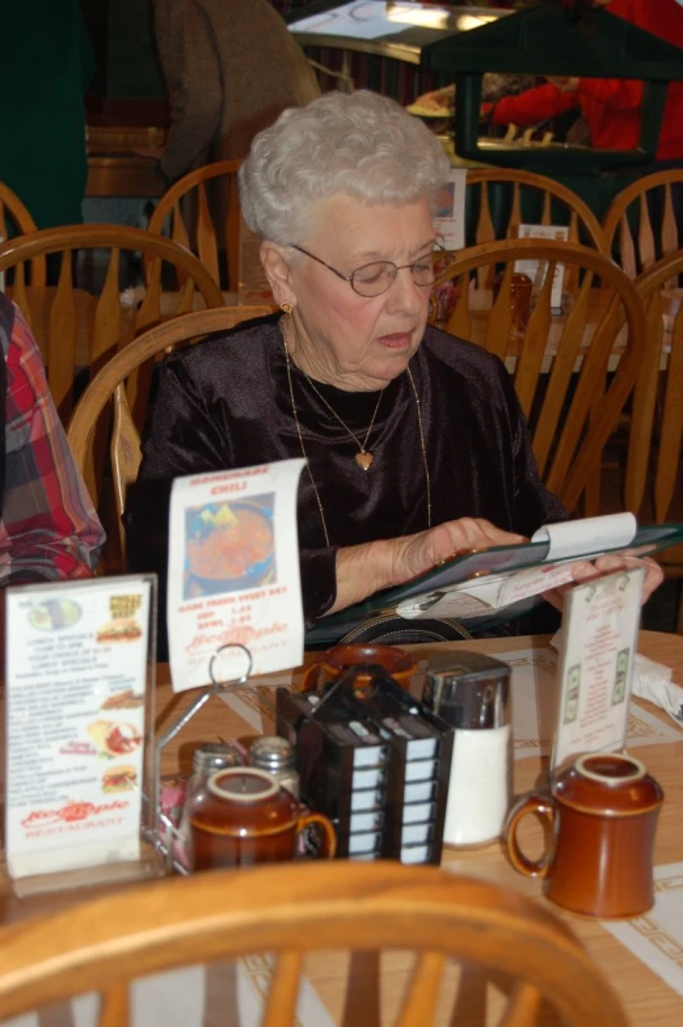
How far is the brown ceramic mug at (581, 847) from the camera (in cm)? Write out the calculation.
Edges: (584, 753), (583, 917)
True span ≈ 11.3 cm
Span in the image = √((584 − 583)² + (917 − 753)²) = 164 px
Focal length ≈ 2230 px
Depth = focal length × true span / span in the image = 2230 × 11.3 / 164 = 153.7 cm
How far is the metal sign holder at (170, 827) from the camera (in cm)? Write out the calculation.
Edges: (240, 643), (168, 864)
True span ≈ 16.3 cm
Span in the image = √((240 − 168)² + (864 − 643)²) = 232 px
Depth = focal length × true span / span in the image = 2230 × 16.3 / 232 = 156.7 cm
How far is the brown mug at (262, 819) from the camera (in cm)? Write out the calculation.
Edges: (189, 830), (334, 831)
True span ≈ 9.5 cm
Span in the image = √((334 − 189)² + (831 − 830)²) = 145 px
Depth = focal length × true span / span in the image = 2230 × 9.5 / 145 = 146.1 cm
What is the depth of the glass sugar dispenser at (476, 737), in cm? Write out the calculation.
Edges: (466, 652), (466, 847)
True span ≈ 14.2 cm
Span in the image = 847 − 652 = 195 px
Depth = focal length × true span / span in the image = 2230 × 14.2 / 195 = 162.4 cm
